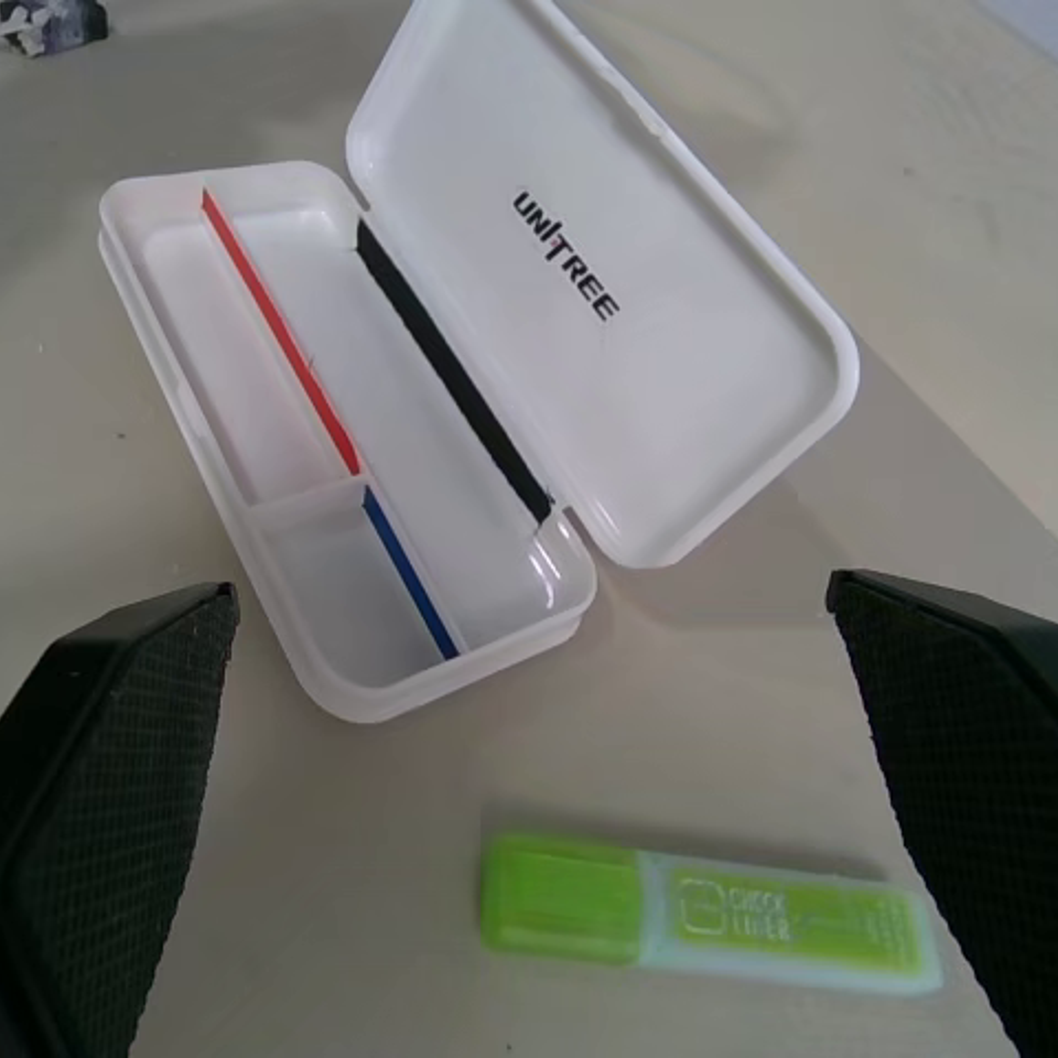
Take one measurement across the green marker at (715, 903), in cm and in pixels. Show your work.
Actual size ≈ 2.5 cm
Edges: (707, 973), (720, 863)
Size in pixels = √((720 − 707)² + (973 − 863)²) = 111 px
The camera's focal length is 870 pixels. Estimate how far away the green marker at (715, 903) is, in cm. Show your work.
Distance = focal length × actual size / size in pixels = 870 × 2.5 / 111 = 19.6 cm
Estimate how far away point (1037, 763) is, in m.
0.07
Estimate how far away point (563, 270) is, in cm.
26.8
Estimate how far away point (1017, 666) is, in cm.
7.0
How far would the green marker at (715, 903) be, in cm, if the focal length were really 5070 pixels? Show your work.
Distance = focal length × actual size / size in pixels = 5070 × 2.5 / 111 = 114.2 cm
